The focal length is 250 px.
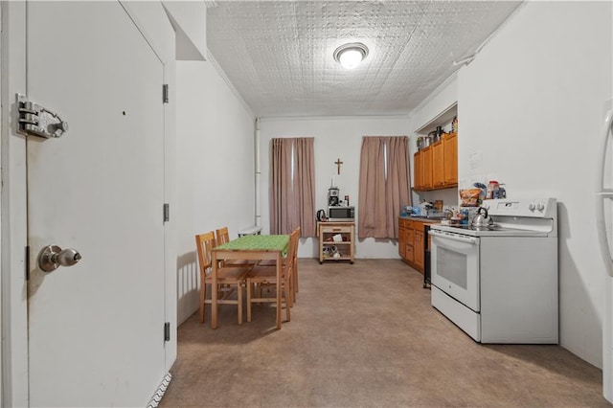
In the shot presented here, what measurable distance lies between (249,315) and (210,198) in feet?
4.63

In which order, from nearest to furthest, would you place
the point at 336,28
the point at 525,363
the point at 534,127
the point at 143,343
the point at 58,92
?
the point at 58,92
the point at 143,343
the point at 525,363
the point at 534,127
the point at 336,28

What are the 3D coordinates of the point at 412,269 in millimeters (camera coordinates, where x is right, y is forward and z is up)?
(1789, 4234, -1109)

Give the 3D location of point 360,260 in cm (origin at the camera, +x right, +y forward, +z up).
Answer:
(105, 488, -111)

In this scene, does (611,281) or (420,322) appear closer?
(611,281)

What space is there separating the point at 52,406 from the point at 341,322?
1.97m

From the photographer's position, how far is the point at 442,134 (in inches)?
159

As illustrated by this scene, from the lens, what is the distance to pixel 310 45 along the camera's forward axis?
2801mm

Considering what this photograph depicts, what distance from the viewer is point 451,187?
3.97 meters

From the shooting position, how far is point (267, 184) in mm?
5188

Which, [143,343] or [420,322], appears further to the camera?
[420,322]

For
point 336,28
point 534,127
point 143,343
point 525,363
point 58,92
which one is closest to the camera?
point 58,92

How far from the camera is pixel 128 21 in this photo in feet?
3.70

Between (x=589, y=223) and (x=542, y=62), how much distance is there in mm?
1331

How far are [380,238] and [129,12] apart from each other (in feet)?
15.7

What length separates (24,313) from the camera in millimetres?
659

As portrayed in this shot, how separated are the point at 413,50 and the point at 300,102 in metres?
2.01

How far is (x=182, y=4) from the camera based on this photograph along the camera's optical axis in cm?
164

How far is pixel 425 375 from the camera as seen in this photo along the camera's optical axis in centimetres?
158

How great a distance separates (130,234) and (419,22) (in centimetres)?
300

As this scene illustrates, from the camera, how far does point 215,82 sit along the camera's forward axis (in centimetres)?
314

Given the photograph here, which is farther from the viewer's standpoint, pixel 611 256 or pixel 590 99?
pixel 590 99

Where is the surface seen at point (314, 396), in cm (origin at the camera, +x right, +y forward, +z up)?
(5, 142, -109)
